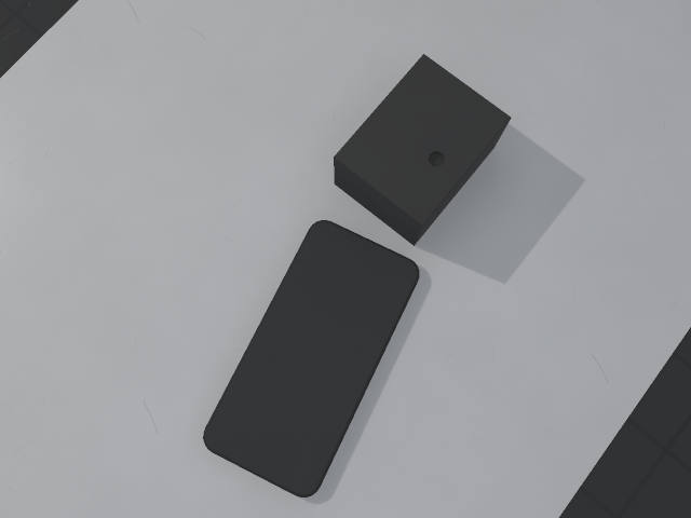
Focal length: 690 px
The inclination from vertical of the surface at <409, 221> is 1 degree.
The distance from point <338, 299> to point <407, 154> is 92 mm.
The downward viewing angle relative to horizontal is 77 degrees.
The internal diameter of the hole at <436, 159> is 9 mm.
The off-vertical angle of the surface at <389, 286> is 90 degrees.
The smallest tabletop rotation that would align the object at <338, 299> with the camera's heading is 24 degrees.
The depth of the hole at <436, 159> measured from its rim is 3 mm.
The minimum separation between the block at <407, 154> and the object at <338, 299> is 10 mm.
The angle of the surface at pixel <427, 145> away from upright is 90 degrees.
